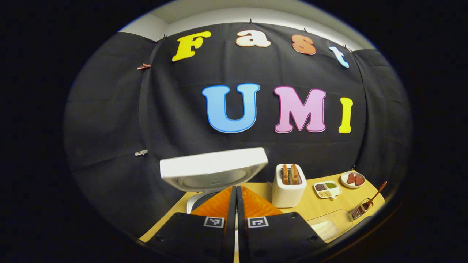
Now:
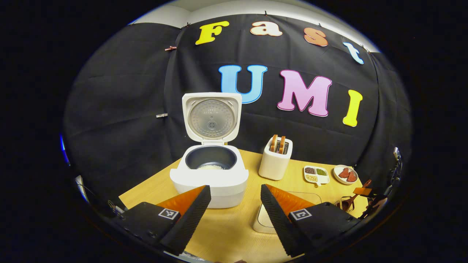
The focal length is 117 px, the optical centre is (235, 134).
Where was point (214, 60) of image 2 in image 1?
[195, 80]
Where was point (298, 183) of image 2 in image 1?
[313, 202]
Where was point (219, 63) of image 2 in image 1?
[202, 84]
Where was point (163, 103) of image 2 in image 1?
[140, 137]
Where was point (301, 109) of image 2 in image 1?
[299, 129]
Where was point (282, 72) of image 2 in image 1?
[276, 90]
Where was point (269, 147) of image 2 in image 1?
[282, 180]
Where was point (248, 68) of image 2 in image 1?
[238, 88]
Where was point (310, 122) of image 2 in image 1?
[309, 139]
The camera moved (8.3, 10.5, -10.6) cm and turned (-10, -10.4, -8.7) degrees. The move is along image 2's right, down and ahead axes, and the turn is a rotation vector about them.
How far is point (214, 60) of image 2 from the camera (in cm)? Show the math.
In image 1: (195, 80)
Lens distortion: too large to triangulate
Estimated depth ≈ 68.6 cm
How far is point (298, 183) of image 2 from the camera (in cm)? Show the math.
In image 1: (313, 202)
Lens distortion: too large to triangulate
Estimated depth ≈ 47.2 cm
